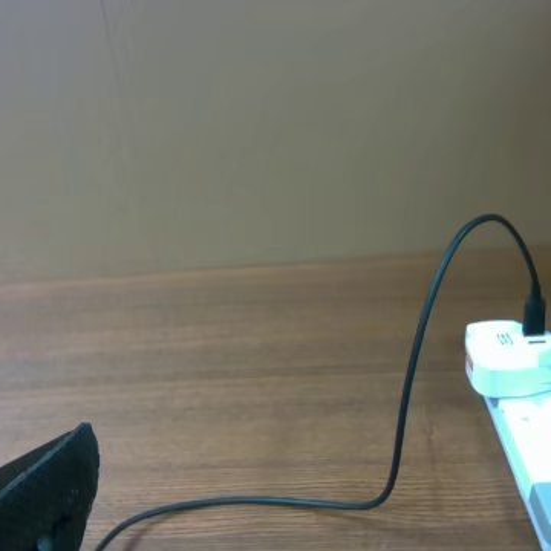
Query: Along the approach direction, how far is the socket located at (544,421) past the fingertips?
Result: Around 179 mm
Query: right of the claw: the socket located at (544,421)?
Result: Yes
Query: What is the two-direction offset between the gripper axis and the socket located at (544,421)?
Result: Right: 131 mm; down: 147 mm
